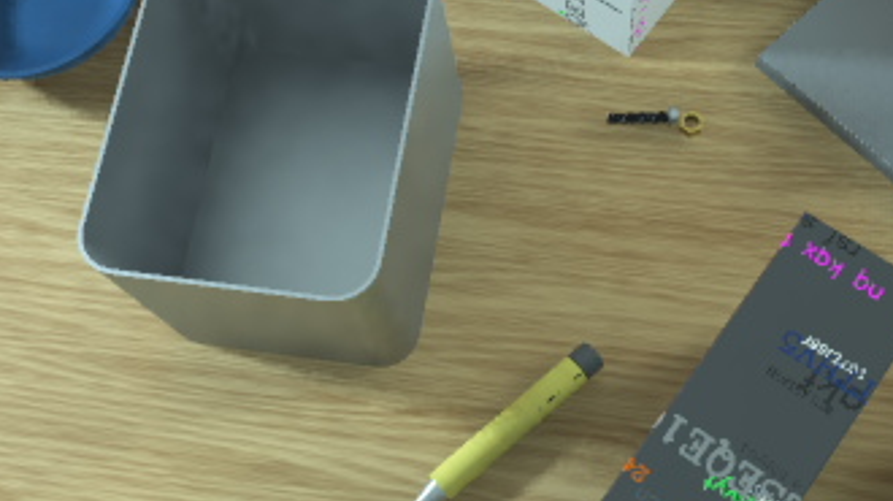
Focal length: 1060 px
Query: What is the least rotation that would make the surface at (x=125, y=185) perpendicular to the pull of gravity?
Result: 90 deg.
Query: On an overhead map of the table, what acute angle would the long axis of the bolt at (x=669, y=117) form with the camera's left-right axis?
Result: 2 deg.
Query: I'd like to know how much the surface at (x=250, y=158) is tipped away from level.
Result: 0 deg.
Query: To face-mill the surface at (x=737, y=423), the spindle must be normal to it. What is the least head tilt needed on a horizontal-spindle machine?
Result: 90 deg.
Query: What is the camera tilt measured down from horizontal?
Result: 68 deg.
